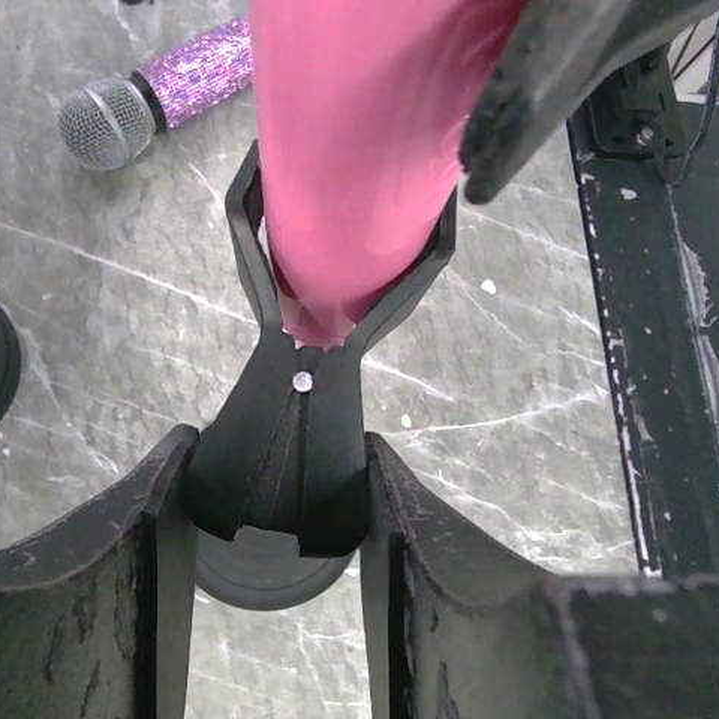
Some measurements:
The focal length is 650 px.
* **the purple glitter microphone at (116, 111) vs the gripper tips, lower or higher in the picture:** higher
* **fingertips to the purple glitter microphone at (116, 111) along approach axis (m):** 0.266
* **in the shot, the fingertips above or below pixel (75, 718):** above
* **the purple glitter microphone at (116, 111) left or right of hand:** left
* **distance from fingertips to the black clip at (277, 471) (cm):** 3.0
